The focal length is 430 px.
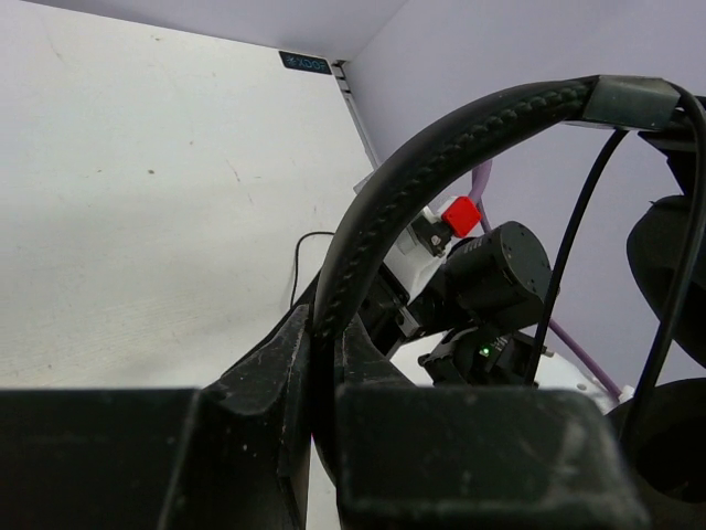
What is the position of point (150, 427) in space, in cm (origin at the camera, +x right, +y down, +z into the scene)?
(-1.4, 1.2, 3.2)

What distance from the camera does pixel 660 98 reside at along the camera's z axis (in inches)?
4.08

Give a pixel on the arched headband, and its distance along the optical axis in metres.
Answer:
(441, 155), 0.102 metres

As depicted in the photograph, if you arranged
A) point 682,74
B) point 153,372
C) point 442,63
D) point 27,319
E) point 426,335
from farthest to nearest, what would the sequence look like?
point 442,63
point 682,74
point 153,372
point 27,319
point 426,335

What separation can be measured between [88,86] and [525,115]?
548mm

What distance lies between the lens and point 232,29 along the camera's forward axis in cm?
64.7

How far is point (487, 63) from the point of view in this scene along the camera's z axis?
0.666 metres

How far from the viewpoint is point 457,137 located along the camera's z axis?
102 mm

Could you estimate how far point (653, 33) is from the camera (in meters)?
0.521

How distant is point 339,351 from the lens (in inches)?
3.94

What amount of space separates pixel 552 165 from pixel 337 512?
21.82 inches

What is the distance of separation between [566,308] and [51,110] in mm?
723

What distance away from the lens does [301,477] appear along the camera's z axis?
0.091 meters

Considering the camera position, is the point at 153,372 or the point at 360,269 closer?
the point at 360,269

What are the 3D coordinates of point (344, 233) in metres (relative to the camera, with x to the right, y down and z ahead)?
(0.000, -0.009, 0.110)

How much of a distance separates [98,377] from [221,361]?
0.123 metres

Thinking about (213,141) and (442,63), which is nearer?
(213,141)

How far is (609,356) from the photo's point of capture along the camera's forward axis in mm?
632
